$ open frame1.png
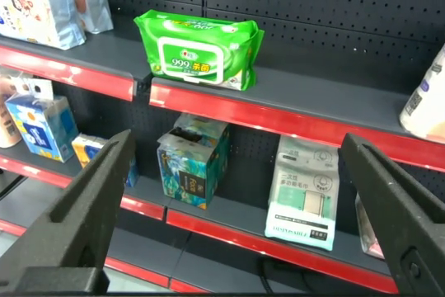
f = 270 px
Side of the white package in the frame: right.
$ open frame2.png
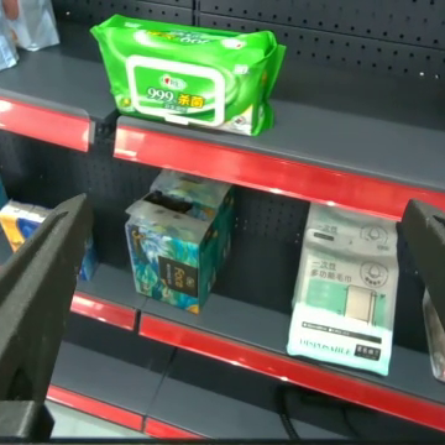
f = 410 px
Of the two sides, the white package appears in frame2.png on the left.
